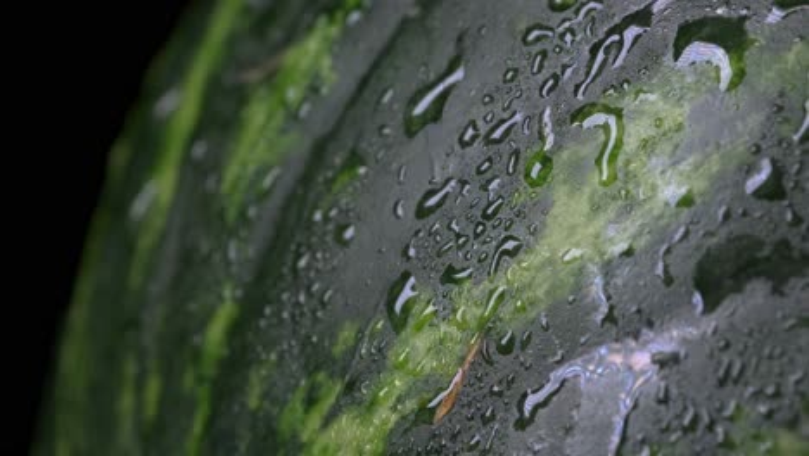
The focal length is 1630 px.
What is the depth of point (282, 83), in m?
0.208
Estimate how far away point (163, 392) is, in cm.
20.7
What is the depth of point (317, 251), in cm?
19.2
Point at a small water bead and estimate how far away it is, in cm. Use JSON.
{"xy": [433, 99], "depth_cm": 18.8}
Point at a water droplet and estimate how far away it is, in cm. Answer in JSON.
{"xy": [609, 137], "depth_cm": 17.2}
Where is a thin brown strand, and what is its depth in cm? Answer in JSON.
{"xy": [457, 382], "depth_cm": 17.4}
